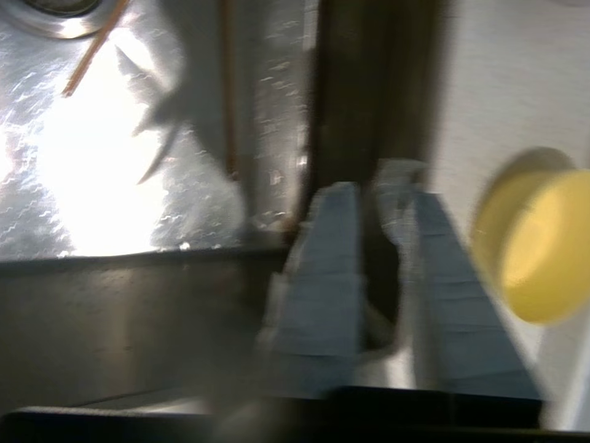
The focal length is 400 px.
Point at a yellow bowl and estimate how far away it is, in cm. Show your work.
Location: (554, 243)
Opposite edges: (508, 309), (576, 168)
Apparent size = √((576 − 508)² + (309 − 168)²) = 157 px
Actual size ≈ 12.5 cm
Distance from the camera = focal length × actual size ÷ apparent size = 400 × 12.5 ÷ 157 = 31.8 cm
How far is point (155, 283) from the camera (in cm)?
37.7
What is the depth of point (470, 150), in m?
0.28
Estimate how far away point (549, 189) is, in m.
0.30
